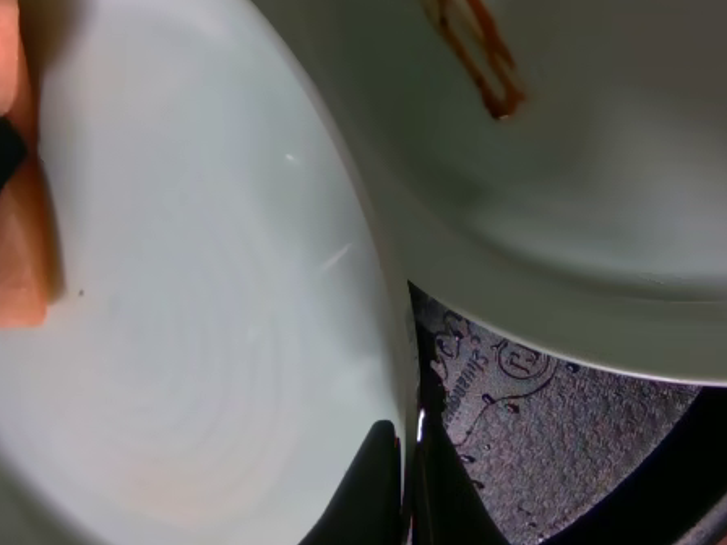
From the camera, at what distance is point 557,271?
11.9 centimetres

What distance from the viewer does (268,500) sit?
0.129 m

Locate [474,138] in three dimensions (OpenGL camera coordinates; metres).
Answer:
(0.026, 0.031, -0.121)

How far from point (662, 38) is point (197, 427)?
14.0 centimetres

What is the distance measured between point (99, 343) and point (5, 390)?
0.046 m

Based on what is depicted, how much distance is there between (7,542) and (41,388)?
5.0 centimetres

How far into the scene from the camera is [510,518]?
0.511 ft

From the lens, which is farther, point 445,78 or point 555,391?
point 555,391

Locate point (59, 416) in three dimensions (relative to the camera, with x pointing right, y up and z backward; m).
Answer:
(-0.087, -0.041, -0.157)

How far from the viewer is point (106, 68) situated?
0.117 metres

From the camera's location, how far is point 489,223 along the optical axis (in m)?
0.123

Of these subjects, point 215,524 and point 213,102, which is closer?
point 213,102

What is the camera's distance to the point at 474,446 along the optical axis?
152 mm

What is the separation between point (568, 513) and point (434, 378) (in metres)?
0.058

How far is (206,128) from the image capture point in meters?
0.110

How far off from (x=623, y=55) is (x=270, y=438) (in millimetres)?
116

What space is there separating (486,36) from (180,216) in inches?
3.11

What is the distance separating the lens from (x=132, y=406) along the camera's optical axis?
0.143m

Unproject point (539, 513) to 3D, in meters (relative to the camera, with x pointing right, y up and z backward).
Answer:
(0.053, -0.072, -0.153)

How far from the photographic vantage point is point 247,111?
0.344 feet
